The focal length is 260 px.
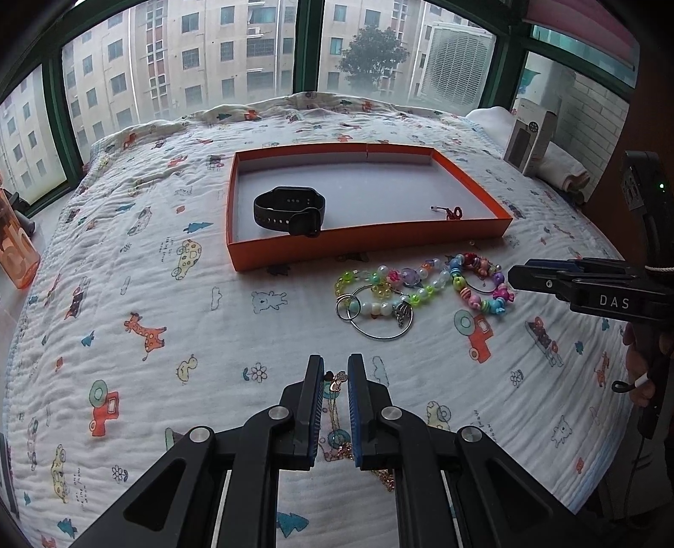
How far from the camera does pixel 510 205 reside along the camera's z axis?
0.335 metres

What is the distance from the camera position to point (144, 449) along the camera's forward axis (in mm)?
101

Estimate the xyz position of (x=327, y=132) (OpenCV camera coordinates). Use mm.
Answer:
(-18, -262, 433)

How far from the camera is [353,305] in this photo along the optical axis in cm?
18.9

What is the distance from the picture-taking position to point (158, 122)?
39.2 centimetres

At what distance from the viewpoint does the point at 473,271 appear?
0.742ft

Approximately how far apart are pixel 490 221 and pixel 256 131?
0.420 meters

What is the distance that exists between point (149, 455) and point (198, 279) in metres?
0.141

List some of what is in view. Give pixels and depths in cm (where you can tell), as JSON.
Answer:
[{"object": "bed", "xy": [124, 262], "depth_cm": 20.2}, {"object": "thin rose-gold necklace", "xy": [336, 385]}]

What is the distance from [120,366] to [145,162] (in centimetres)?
38.5

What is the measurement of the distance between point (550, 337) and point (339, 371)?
200 millimetres

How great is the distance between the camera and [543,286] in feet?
0.481

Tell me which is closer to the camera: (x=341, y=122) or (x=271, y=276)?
(x=271, y=276)

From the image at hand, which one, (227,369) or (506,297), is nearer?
(227,369)

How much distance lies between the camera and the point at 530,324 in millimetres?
188

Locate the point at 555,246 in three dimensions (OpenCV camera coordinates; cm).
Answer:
(31.8, -4.7, 28.1)

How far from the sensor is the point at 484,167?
42.9 cm

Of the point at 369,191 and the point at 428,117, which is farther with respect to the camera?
the point at 428,117
